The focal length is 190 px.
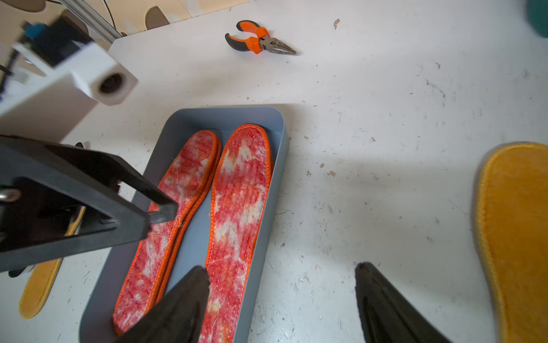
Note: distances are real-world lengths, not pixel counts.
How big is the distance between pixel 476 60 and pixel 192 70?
1.376 feet

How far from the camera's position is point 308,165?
0.223 m

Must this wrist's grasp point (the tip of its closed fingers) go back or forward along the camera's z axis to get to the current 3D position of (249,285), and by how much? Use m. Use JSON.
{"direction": "forward", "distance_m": 0.080}

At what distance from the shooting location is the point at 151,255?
228 mm

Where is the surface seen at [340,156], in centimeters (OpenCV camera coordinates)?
(7.0, -1.2, 21.4)

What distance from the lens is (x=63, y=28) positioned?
0.120 metres

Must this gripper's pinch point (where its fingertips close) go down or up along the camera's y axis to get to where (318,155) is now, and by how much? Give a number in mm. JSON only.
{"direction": "up", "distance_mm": 64}

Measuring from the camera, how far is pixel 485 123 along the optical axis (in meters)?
0.179

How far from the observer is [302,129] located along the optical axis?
24.2cm

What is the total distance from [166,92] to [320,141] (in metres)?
0.328

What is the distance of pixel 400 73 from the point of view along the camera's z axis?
0.742ft

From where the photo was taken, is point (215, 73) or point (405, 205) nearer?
point (405, 205)

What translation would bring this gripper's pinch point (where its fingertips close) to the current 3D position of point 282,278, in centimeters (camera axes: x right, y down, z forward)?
(0.4, 5.1, 9.5)

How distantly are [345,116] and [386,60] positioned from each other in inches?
3.37

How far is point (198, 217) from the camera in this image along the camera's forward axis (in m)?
0.244

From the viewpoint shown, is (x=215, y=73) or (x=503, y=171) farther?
(x=215, y=73)

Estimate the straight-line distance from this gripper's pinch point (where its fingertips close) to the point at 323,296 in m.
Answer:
0.105

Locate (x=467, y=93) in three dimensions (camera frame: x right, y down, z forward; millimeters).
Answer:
(191, -70, 194)

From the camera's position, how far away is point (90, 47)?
12.4 cm

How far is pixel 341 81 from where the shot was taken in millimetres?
249

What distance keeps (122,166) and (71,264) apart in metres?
0.267

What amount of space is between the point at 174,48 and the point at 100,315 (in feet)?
1.509

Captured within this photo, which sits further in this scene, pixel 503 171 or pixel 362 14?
pixel 362 14

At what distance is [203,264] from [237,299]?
0.064 m

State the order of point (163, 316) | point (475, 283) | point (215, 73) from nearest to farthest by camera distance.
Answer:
1. point (163, 316)
2. point (475, 283)
3. point (215, 73)

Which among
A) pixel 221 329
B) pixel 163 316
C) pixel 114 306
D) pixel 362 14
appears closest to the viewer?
pixel 163 316

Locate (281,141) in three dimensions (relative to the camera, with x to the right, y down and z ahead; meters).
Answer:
(0.004, -0.028, 0.211)
